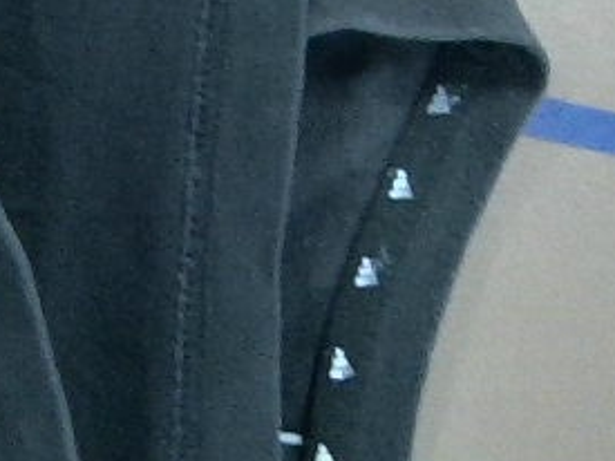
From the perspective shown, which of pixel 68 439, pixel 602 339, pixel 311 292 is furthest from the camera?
pixel 602 339

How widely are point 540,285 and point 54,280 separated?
0.356ft

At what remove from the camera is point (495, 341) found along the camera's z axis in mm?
235

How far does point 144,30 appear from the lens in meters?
0.209

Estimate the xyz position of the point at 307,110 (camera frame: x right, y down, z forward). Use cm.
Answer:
(0.0, -2.5, 22.1)

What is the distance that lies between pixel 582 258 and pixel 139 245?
0.336ft

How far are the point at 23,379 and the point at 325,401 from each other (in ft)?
0.209

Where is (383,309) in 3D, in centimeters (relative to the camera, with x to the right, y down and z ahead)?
(1.6, 1.7, 22.4)

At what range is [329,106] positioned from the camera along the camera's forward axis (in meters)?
0.223

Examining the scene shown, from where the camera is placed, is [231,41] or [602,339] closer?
[231,41]

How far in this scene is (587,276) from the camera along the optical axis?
243 millimetres

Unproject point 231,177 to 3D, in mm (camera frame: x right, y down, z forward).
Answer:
(-16, -11, 211)

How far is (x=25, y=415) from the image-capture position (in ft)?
0.636

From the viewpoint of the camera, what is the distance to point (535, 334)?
238 mm

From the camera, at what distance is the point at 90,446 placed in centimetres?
19.9

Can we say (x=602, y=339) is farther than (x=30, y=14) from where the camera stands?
Yes

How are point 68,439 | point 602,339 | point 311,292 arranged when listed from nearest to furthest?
point 68,439 → point 311,292 → point 602,339

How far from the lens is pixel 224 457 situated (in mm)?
205

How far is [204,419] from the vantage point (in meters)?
0.205

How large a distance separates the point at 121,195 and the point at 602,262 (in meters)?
0.112

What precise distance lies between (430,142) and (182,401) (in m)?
0.079

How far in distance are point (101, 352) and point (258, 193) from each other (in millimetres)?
45

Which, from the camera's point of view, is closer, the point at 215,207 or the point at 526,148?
the point at 215,207
